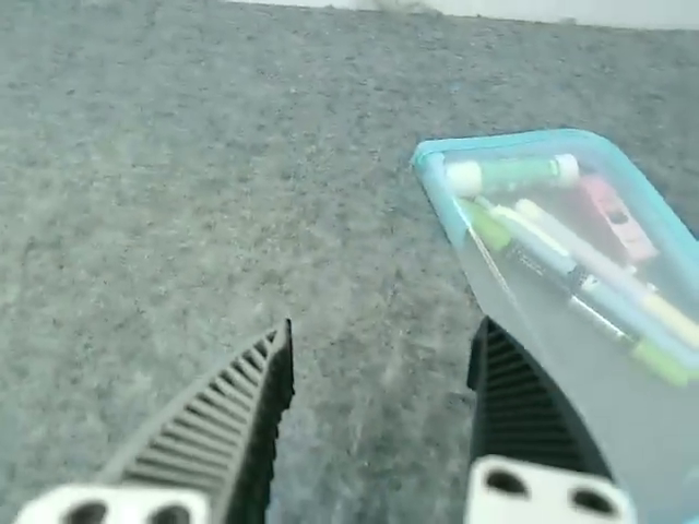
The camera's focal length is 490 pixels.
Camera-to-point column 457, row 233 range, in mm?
268 mm
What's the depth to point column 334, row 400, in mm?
211 mm
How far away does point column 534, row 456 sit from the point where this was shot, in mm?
83 mm
